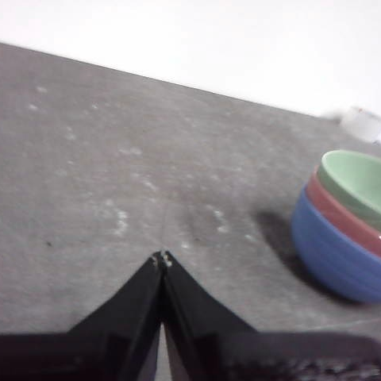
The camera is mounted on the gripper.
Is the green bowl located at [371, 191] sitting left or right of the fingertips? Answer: right
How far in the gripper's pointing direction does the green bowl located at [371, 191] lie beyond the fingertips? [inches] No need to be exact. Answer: 11
